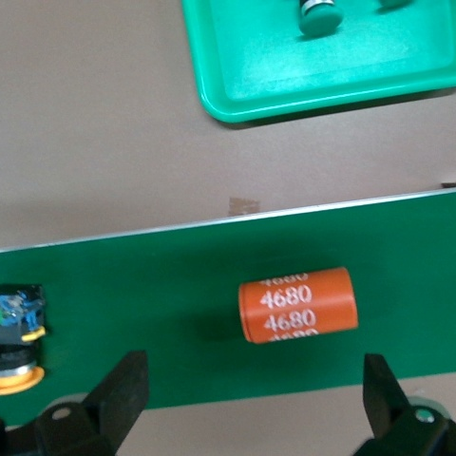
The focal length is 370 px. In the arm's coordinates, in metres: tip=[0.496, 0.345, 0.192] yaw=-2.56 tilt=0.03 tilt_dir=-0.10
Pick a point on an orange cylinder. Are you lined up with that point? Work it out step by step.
Orange cylinder: at (298, 304)
Going straight down, the gripper lands at: (268, 311)
Error right in the picture ≈ 0.019 m
Error up in the picture ≈ 0.004 m
Picture right, in the arm's axes = (cos(yaw), sin(yaw)) = (cos(-2.56), sin(-2.56)) = (-0.836, -0.549)
Picture up, in the arm's axes = (-sin(yaw), cos(yaw)) = (0.549, -0.836)
Move = error right × picture right + error up × picture up = 0.019 × (-0.836, -0.549) + 0.004 × (0.549, -0.836) = (-0.014, -0.014) m
New position = tip + move = (0.496, 0.345) + (-0.014, -0.014) = (0.482, 0.331) m
Length of the move = √((-0.014)² + (-0.014)²) = 0.01980 m
Lined up (within 0.02 m)? 0.01980 < 0.02, so yes
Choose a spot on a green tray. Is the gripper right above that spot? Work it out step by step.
Green tray: at (357, 81)
Going straight down, the gripper lands at: (268, 311)
Error right in the picture ≈ 0.078 m
Error up in the picture ≈ 0.177 m
Picture right, in the arm's axes = (cos(yaw), sin(yaw)) = (cos(-2.56), sin(-2.56)) = (-0.836, -0.549)
Picture up, in the arm's axes = (-sin(yaw), cos(yaw)) = (0.549, -0.836)
Move = error right × picture right + error up × picture up = 0.078 × (-0.836, -0.549) + 0.177 × (0.549, -0.836) = (0.032, -0.191) m
New position = tip + move = (0.496, 0.345) + (0.032, -0.191) = (0.528, 0.154) m
Length of the move = √(0.032² + (-0.191)²) = 0.194 m
Lined up (within 0.02 m)? 0.194 ≥ 0.02, so no
